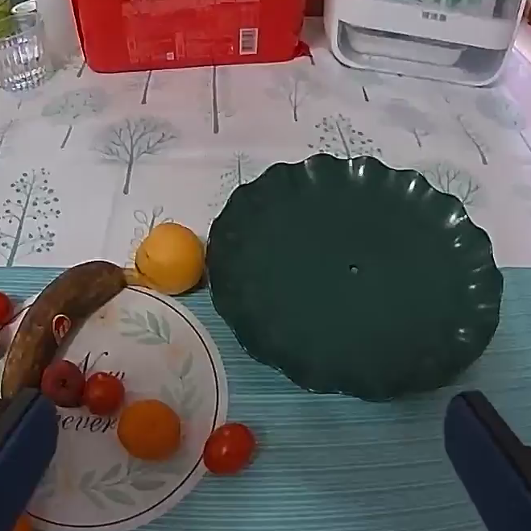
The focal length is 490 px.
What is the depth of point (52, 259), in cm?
40.8
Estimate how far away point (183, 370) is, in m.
0.348
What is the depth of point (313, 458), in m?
0.308
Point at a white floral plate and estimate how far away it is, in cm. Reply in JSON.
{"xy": [94, 490], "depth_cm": 28.8}
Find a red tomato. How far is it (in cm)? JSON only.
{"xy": [229, 450], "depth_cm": 28.5}
